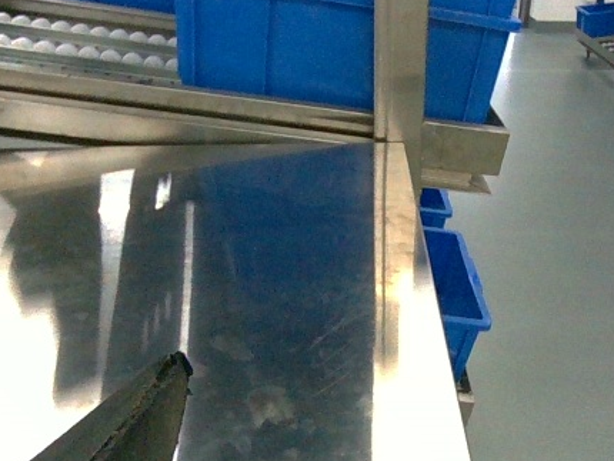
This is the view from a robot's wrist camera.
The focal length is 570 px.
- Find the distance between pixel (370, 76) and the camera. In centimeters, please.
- ~81.4 centimeters
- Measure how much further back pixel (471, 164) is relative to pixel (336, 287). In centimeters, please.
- ~34.8 centimeters
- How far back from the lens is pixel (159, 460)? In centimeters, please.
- ~9.5 centimeters
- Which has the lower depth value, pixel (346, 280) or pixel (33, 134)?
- Pixel (346, 280)
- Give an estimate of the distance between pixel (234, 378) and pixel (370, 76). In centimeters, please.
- ~54.7 centimeters
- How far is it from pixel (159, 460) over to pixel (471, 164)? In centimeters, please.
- ~79.2 centimeters
